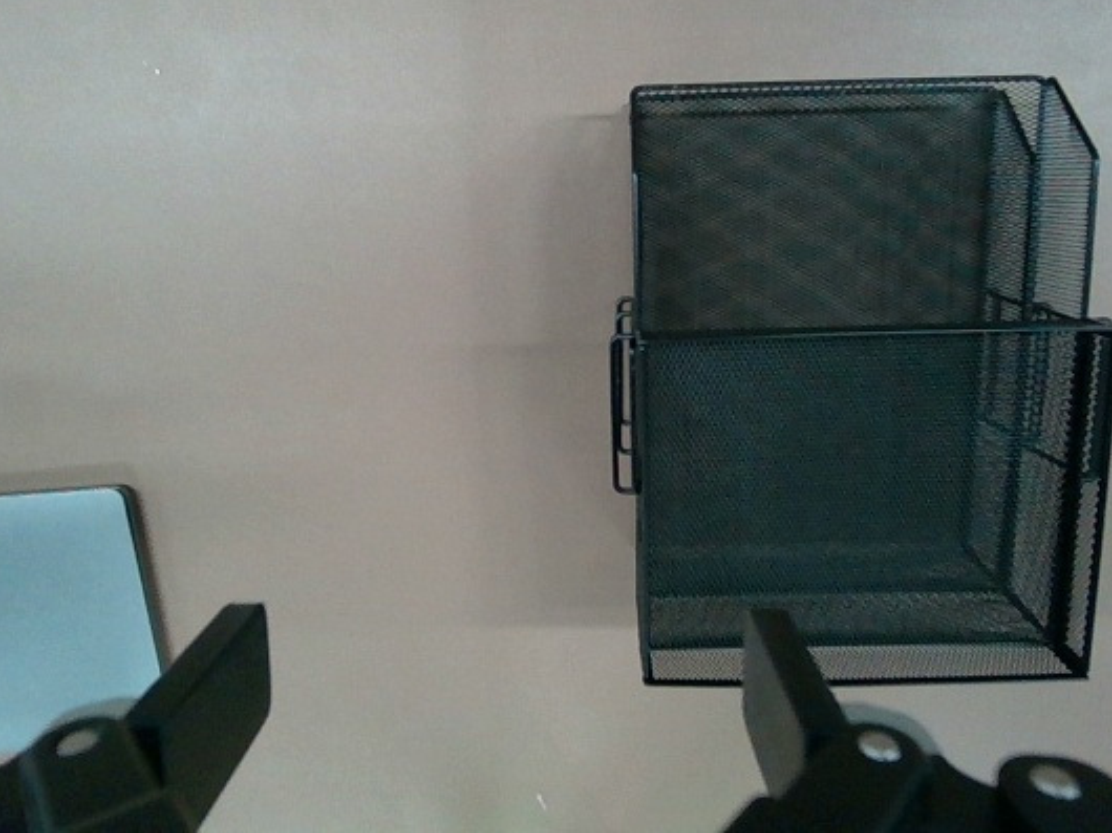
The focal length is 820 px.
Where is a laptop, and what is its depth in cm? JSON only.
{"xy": [24, 601], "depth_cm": 62.0}
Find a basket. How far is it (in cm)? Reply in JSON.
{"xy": [863, 366], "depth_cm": 56.6}
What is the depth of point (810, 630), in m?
0.478
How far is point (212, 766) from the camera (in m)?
0.127
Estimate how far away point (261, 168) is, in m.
0.559
